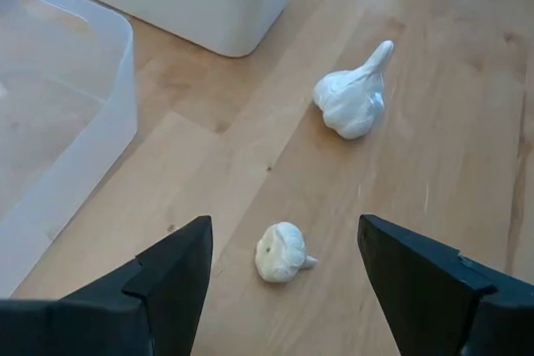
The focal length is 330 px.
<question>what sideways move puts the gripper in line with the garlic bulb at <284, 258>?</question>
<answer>right 0.7 cm</answer>
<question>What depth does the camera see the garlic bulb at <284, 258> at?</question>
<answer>approximately 19.1 cm</answer>
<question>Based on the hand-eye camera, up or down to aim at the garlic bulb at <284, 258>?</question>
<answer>down</answer>
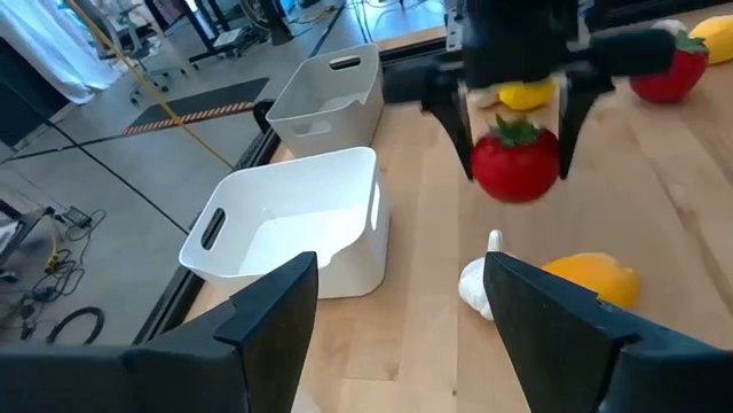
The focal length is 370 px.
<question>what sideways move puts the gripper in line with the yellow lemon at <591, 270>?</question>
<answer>right 14.5 cm</answer>
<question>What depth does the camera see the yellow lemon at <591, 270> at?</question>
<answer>approximately 25.9 cm</answer>
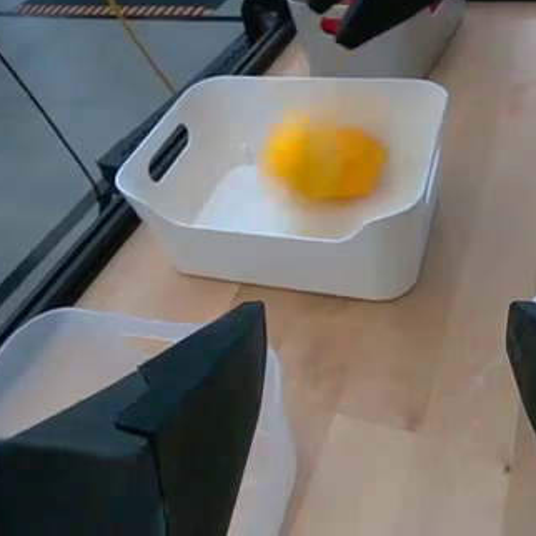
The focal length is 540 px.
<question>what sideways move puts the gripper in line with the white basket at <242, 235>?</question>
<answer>left 6.9 cm</answer>
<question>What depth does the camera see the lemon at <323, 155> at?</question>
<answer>approximately 38.0 cm</answer>
